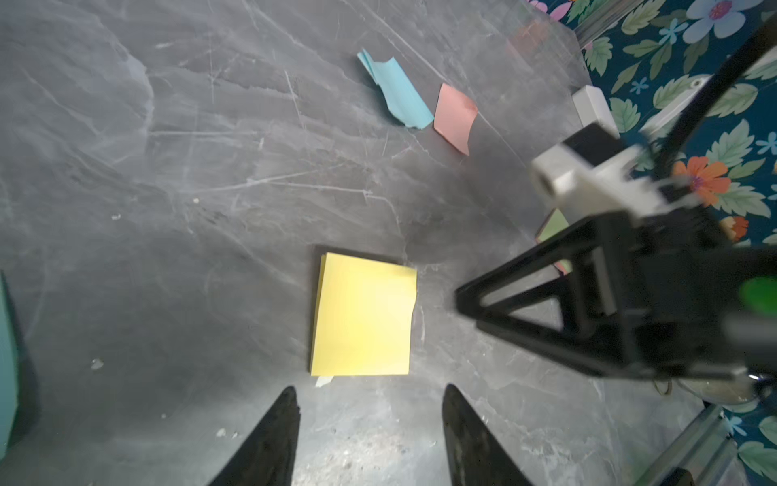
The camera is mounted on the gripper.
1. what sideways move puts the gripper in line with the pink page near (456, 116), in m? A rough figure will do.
right: 0.10 m
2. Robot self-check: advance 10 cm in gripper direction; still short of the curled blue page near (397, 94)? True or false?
true
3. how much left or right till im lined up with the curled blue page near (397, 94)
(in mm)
right: 22 mm
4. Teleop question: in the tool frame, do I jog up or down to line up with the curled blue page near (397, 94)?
up
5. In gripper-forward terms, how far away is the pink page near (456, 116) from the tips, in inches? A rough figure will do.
about 11 in
